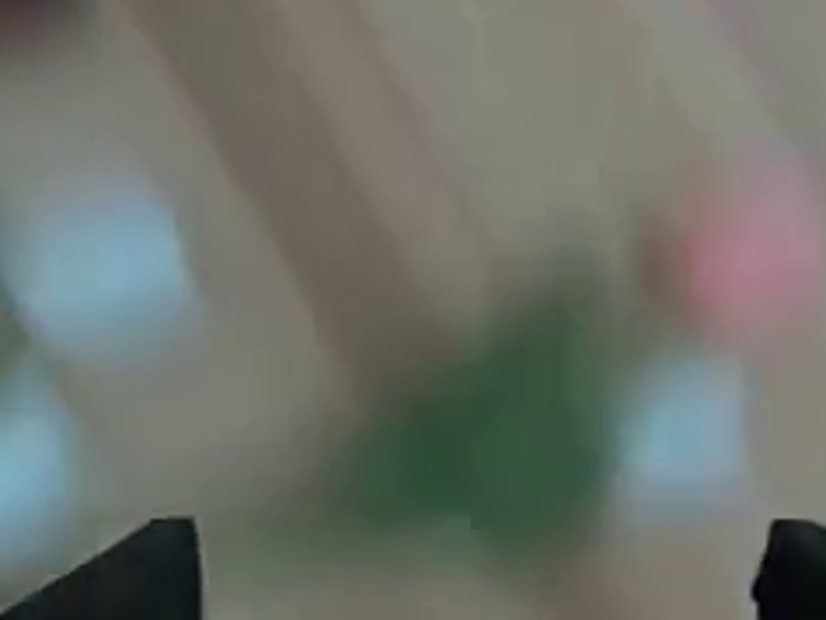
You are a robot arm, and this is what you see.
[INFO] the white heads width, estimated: 4.5 centimetres
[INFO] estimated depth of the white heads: 29.0 centimetres
